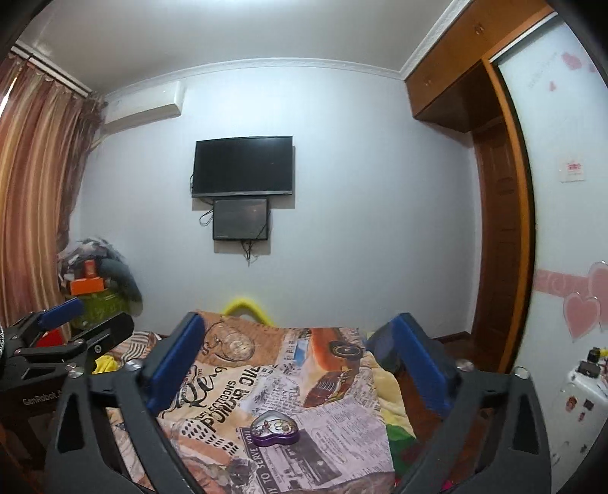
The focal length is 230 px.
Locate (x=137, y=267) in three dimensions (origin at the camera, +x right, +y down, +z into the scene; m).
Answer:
(-1.315, 0.134, 1.622)

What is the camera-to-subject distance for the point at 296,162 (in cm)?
164.4

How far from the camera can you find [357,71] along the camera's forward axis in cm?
161.2

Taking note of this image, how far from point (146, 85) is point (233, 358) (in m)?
2.44

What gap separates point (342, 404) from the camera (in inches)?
19.63

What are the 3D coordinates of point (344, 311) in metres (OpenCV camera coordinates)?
(0.364, 0.458, 1.725)

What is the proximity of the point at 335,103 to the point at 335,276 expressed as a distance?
1394 millimetres

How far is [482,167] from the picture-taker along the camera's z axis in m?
1.56

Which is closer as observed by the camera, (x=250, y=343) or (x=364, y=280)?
(x=250, y=343)

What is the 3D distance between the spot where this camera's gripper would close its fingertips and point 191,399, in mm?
567

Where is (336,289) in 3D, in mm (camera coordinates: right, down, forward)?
(298, 283, 1710)

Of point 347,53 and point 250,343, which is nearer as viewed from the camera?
point 250,343

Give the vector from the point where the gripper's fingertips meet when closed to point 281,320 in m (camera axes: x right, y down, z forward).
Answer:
(-0.112, 0.485, 1.576)

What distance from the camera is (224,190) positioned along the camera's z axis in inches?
61.35

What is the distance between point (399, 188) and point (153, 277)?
209.5 cm

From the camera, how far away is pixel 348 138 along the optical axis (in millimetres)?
1649

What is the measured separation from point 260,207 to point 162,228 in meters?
0.81

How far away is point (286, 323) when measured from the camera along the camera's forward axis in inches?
67.24

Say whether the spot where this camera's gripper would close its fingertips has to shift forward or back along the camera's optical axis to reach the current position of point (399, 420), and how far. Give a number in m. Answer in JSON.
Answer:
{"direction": "forward", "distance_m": 0.313}

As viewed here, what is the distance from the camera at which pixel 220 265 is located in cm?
166.4

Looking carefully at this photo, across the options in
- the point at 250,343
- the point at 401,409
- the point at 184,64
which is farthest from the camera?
the point at 184,64

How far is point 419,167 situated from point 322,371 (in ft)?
5.72

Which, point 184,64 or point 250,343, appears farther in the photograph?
point 184,64

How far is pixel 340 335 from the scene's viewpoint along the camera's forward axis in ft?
3.19

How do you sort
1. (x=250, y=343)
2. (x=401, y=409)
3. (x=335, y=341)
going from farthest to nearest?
(x=335, y=341) → (x=250, y=343) → (x=401, y=409)

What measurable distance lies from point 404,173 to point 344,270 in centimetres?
93.0

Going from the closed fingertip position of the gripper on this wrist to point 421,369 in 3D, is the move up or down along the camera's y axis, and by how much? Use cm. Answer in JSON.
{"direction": "down", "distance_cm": 2.0}
